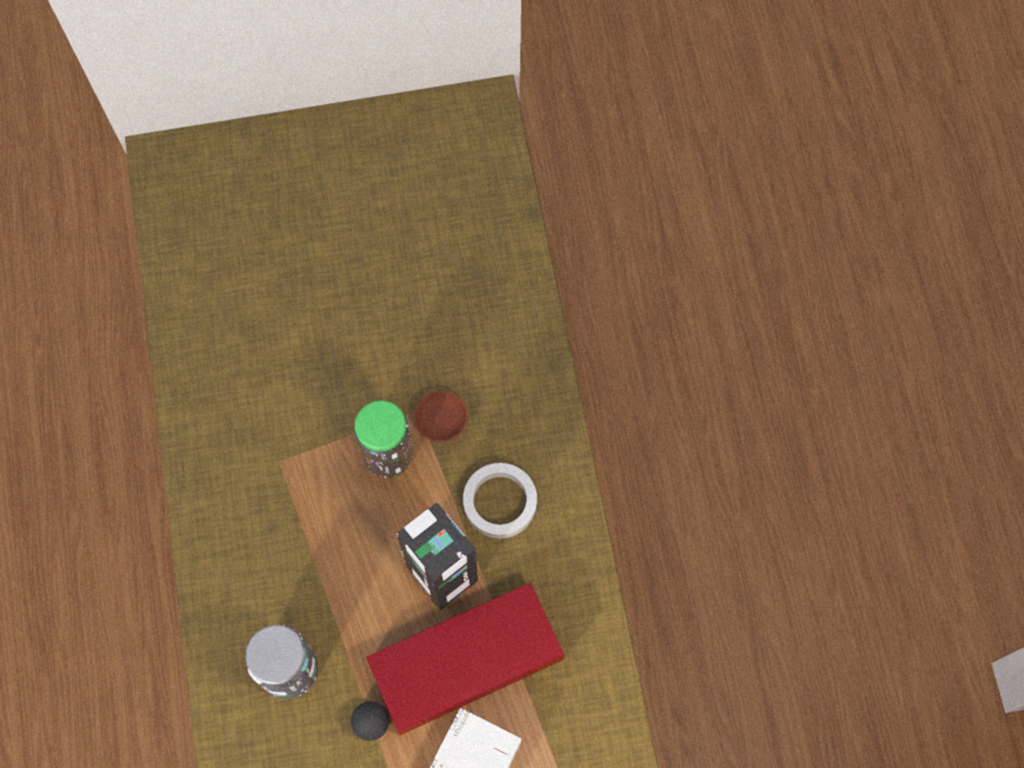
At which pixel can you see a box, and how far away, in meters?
(438, 555), 1.921 meters

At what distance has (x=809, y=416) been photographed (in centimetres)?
314.3

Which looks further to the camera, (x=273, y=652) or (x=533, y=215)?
(x=533, y=215)

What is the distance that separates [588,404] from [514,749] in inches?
49.31

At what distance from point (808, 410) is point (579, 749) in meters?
1.297

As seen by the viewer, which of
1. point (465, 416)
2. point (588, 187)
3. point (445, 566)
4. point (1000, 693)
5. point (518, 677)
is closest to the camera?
point (445, 566)

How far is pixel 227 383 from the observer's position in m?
2.210

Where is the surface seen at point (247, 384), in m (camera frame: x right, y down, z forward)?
(-0.385, 0.001, 2.209)

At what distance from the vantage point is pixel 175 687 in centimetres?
295.8

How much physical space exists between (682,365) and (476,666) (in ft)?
4.229

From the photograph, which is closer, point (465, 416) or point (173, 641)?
point (465, 416)

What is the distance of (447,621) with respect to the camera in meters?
2.046

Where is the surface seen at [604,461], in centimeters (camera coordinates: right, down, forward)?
(18.9, 15.9, 311.0)

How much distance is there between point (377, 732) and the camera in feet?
6.589

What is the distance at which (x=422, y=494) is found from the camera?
2.157 m

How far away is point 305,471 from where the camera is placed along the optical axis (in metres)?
2.167

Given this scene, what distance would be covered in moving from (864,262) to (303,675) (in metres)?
1.762

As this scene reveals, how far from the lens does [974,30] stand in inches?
135.50
